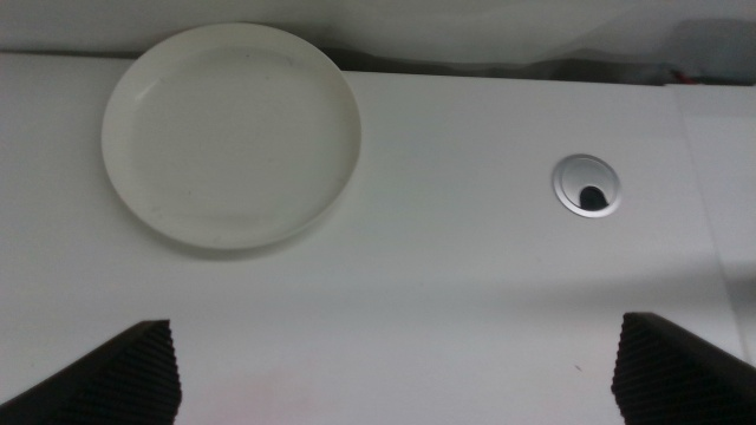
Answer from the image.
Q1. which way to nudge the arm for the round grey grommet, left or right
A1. right

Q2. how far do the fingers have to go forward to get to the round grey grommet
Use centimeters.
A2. 31.4

